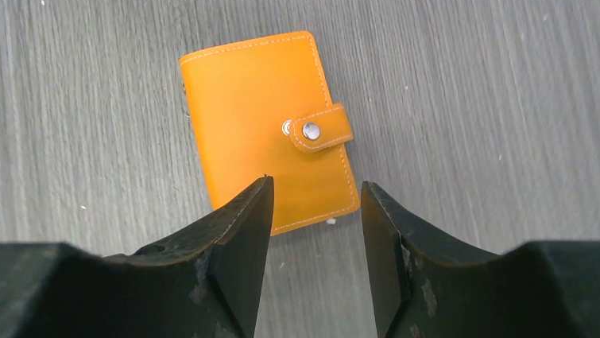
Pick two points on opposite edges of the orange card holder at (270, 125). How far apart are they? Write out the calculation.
Actual span: about 10.4 cm
Opposite edges: (249, 40), (296, 228)
Span in pixels = sqrt((296 - 249)^2 + (228 - 40)^2) = 194 px
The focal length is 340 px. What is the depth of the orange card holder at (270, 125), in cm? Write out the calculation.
Distance from the camera = focal length * actual span / span in pixels = 340 * 10.4 / 194 = 18.2 cm
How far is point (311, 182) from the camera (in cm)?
18.2
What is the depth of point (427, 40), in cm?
22.6
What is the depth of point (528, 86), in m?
0.236
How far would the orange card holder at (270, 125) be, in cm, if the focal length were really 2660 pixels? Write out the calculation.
Distance from the camera = focal length * actual span / span in pixels = 2660 * 10.4 / 194 = 142.6 cm
